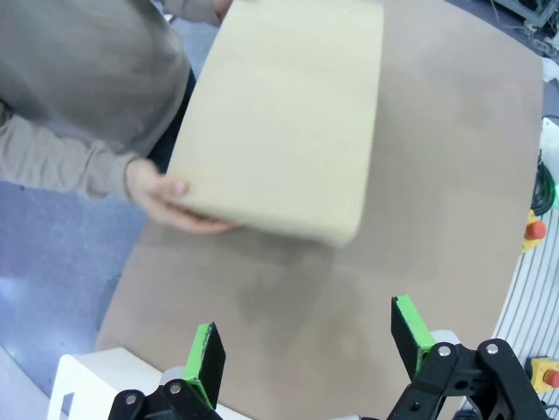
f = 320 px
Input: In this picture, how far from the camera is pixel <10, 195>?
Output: From where the picture was taken, pixel <10, 195> is about 64.3 in away.
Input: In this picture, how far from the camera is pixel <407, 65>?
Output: From where the picture was taken, pixel <407, 65> is about 20.1 in away.
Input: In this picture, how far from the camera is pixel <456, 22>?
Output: From where the picture was taken, pixel <456, 22> is about 20.6 in away.
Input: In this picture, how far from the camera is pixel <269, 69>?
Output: From where the picture was taken, pixel <269, 69> is about 13.9 in away.
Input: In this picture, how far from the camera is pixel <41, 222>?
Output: From where the picture was taken, pixel <41, 222> is about 61.8 in away.
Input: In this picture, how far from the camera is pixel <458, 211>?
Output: From where the picture was taken, pixel <458, 211> is about 18.0 in away.
